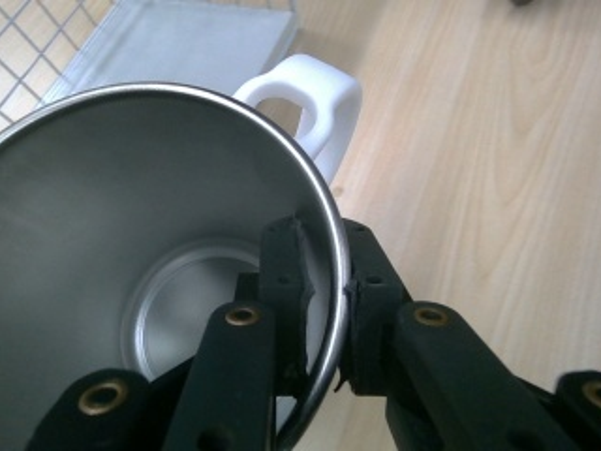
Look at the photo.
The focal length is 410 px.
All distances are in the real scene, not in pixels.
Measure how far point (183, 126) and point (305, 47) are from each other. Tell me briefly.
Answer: About 7.3in, straight-line.
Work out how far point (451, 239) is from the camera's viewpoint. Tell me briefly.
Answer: Maybe 8.0in.
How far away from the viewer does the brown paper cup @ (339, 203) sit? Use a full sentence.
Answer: I don't see any brown paper cup in this image.
